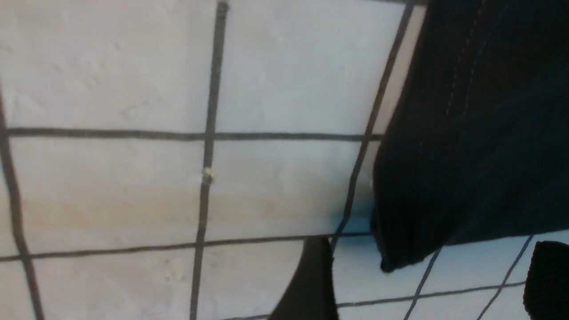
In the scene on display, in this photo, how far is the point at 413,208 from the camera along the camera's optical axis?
154mm

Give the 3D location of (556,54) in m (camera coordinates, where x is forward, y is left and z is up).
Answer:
(0.133, -0.089, 0.036)

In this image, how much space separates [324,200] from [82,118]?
3.08 inches

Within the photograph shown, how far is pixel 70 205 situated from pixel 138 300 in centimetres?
4.5

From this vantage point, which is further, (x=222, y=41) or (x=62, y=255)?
(x=62, y=255)

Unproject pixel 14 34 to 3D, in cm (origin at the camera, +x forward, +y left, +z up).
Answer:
(8.7, 5.9, 2.9)

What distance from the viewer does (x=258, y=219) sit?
0.438 feet

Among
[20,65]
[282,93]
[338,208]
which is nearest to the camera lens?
[20,65]

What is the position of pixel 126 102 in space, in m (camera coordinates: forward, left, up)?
(0.102, 0.040, 0.016)

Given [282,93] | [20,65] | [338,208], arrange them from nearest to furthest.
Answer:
[20,65], [282,93], [338,208]

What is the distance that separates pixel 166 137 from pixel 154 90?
0.54 inches

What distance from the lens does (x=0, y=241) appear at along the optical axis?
0.113 m

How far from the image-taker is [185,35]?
0.097 meters

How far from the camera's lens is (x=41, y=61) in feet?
0.300

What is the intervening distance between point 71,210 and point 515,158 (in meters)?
0.154

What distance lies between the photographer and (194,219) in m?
0.126

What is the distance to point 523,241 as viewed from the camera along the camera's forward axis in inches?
7.54

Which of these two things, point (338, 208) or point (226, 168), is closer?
point (226, 168)

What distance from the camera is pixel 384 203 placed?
148 mm

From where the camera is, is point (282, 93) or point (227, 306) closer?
point (282, 93)

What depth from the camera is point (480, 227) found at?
171mm

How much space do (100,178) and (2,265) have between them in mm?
41
